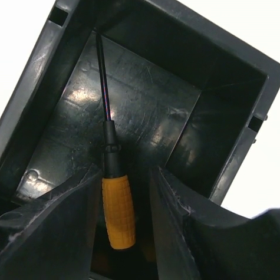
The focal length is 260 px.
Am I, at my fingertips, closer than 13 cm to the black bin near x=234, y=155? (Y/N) Y
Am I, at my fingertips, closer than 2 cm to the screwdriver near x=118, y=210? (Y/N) N
